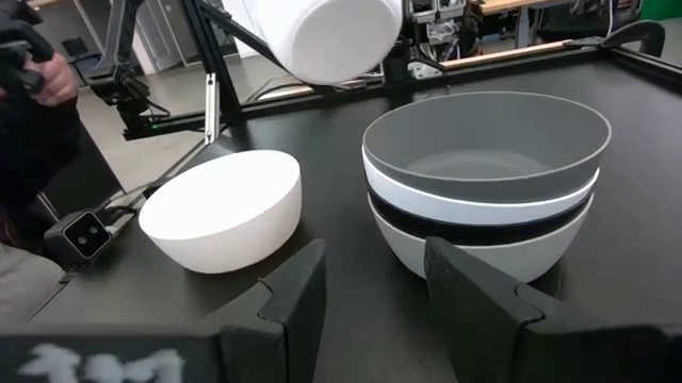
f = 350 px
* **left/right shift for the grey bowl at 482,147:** right by 112 mm
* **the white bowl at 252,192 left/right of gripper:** left
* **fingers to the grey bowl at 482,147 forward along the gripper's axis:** 204 mm
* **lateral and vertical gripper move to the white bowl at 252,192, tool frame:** left by 117 mm and down by 84 mm
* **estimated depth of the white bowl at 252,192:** 400 mm
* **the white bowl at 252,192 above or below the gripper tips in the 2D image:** above
